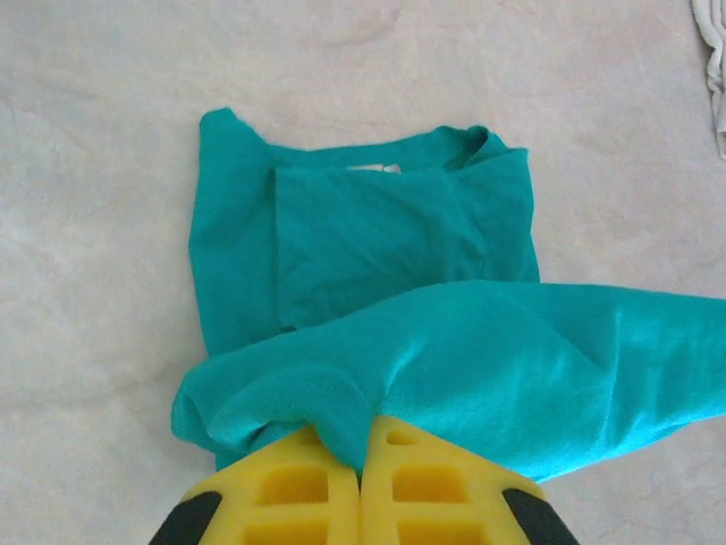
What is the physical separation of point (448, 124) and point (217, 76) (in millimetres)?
144

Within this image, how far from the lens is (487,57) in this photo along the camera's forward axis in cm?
30.6

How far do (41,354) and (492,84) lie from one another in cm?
30.7

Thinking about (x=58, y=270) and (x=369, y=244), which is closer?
(x=58, y=270)

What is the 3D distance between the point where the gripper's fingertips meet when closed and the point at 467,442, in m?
0.036

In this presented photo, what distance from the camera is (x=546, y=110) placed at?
0.321 metres

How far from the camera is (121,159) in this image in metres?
0.216

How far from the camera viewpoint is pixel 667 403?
15.2 cm

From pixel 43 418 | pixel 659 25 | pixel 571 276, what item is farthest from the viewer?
pixel 659 25

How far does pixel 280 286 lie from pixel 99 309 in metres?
0.085

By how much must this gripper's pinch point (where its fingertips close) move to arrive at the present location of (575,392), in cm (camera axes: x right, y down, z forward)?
(6.3, -0.1, 3.6)

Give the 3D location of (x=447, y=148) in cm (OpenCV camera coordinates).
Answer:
(5.7, -7.9, 28.1)

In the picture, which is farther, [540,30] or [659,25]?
[659,25]

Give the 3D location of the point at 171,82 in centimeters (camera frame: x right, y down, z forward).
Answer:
(-9.6, -9.9, 22.9)

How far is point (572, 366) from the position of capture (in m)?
0.128

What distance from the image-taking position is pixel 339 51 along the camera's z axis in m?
0.266

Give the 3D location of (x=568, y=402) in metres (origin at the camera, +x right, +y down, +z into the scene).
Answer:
(0.062, 0.037, 0.128)

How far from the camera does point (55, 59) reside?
0.691ft

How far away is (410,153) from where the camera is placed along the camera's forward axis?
272 millimetres

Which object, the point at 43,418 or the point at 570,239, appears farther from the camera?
the point at 570,239

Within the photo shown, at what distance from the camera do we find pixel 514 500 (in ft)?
0.197

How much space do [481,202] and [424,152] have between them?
0.156 feet

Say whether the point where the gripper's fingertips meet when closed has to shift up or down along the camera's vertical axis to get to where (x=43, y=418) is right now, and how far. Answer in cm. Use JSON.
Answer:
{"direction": "down", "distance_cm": 2.8}

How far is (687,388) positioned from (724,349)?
2.2 centimetres

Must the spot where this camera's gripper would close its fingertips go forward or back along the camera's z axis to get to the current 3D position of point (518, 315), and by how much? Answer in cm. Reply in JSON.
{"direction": "forward", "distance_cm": 3.5}

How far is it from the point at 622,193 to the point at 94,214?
355 mm

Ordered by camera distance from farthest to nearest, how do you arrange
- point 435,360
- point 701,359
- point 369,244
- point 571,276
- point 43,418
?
point 571,276
point 369,244
point 43,418
point 701,359
point 435,360
